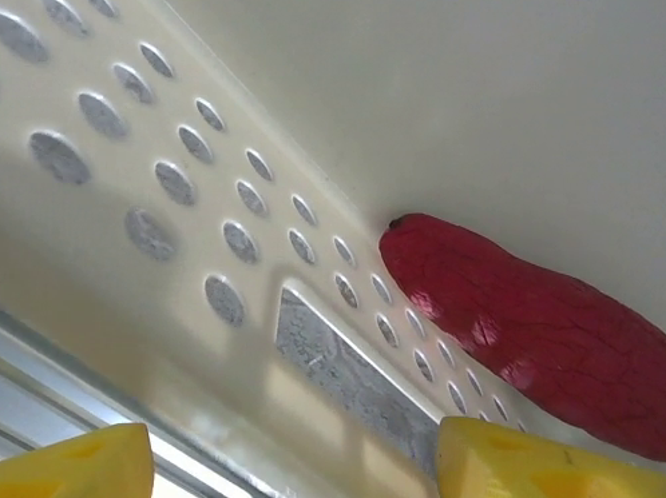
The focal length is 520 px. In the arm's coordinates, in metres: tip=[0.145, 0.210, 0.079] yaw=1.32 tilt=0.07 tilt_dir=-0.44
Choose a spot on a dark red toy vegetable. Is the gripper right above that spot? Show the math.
Dark red toy vegetable: pixel (586, 357)
Where the gripper would land: (295, 445)
Error right in the image ≈ 0.072 m
Error up in the image ≈ -0.011 m (measured in the arm's xy plane; from this camera angle, the point appears above the landing spot)
Image right, in the arm's axes = (cos(yaw), sin(yaw)) = (cos(1.32), sin(1.32)) = (0.248, 0.969)
Image up, in the arm's axes = (-sin(yaw), cos(yaw)) = (-0.969, 0.248)
Move = error right × image right + error up × image up = 0.072 × (0.248, 0.969) + (-0.011) × (-0.969, 0.248) = (0.029, 0.067) m
New position = tip + move = (0.145, 0.210) + (0.029, 0.067) = (0.174, 0.277) m
Length of the move = √(0.029² + 0.067²) = 0.073 m
Lined up (within 0.02 m)? 0.073 ≥ 0.02, so no
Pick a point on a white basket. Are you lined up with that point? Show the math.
White basket: pixel (92, 226)
Where the gripper would land: (295, 445)
Error right in the image ≈ -0.025 m
Error up in the image ≈ 0.047 m
Image right, in the arm's axes = (cos(yaw), sin(yaw)) = (cos(1.32), sin(1.32)) = (0.248, 0.969)
Image up, in the arm's axes = (-sin(yaw), cos(yaw)) = (-0.969, 0.248)
Move = error right × image right + error up × image up = -0.025 × (0.248, 0.969) + 0.047 × (-0.969, 0.248) = (-0.052, -0.013) m
New position = tip + move = (0.145, 0.210) + (-0.052, -0.013) = (0.093, 0.197) m
Length of the move = √((-0.052)² + (-0.013)²) = 0.054 m
Lined up (within 0.02 m)? 0.054 ≥ 0.02, so no
